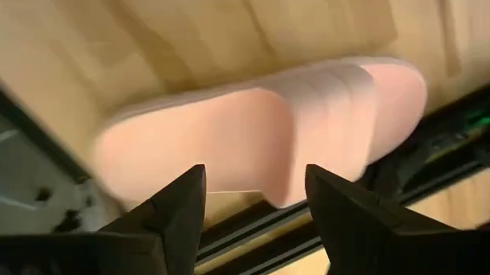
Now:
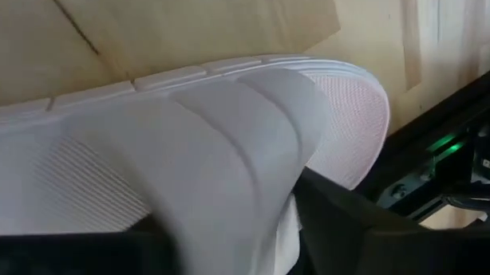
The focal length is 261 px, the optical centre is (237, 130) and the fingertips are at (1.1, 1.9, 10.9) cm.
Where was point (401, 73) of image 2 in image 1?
[443, 66]
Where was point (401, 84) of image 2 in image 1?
[443, 73]
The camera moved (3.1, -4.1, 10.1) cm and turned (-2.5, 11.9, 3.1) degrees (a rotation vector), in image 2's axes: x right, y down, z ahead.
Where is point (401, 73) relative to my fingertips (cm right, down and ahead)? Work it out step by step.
Match in image 1: (443, 66)
Lens distortion: small
With the camera's turn undone = (443, 66) rotated by (2.5, -11.9, -3.1) degrees = (365, 54)
Shift in x = 365 - 401 = -36 px
Pixels from centre = 365 - 237 = 128 px
Depth = (focal length * move right - pixels from centre * move ahead) / shift = (261 * 3.1 - 128 * 10.1) / (-36) = (809.1 - 1292.8) / (-36) = -483.7 / (-36) = 13.4 cm
Right of the camera = (x - centre x) * depth / focal length = (401 - 237) * 13.4 / 261 = 8.4 cm
Down from the camera = (y - centre y) * depth / focal length = (73 - 130) * 13.4 / 261 = -2.9 cm
From the fingertips = (right, down, depth) - fingertips = (8.4, -2.9, 13.4) - (1.1, 1.9, 10.9) = (7.3, -4.8, 2.5) cm
Would the fingertips close on that exact spot? no
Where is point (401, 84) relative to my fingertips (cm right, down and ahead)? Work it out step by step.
Match in image 1: (443, 73)
Lens distortion: small, but the parallax is too slight for a reliable depth
Depth: about 14.6 cm
Right of the camera = (x - centre x) * depth / focal length = (401 - 237) * 14.6 / 261 = 9.2 cm
Down from the camera = (y - centre y) * depth / focal length = (84 - 130) * 14.6 / 261 = -2.6 cm
From the fingertips = (right, down, depth) - fingertips = (9.2, -2.6, 14.6) - (1.1, 1.9, 10.9) = (8.1, -4.5, 3.7) cm
Would the fingertips close on that exact spot? no
